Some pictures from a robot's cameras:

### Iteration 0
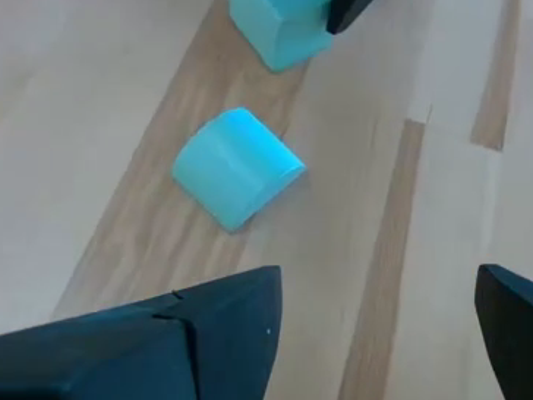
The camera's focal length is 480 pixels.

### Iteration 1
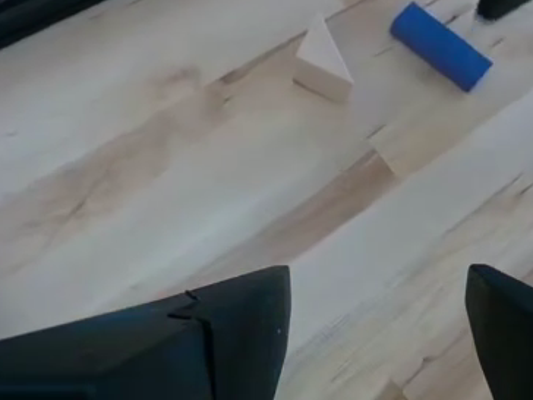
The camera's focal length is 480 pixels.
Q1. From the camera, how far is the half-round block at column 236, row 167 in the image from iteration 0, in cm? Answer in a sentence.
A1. The distance between the lens and the half-round block at column 236, row 167 in the image from iteration 0 is 15.7 cm.

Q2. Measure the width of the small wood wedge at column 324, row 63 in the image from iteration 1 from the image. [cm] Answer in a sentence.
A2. The small wood wedge at column 324, row 63 in the image from iteration 1 is approximately 3.4 cm in width.

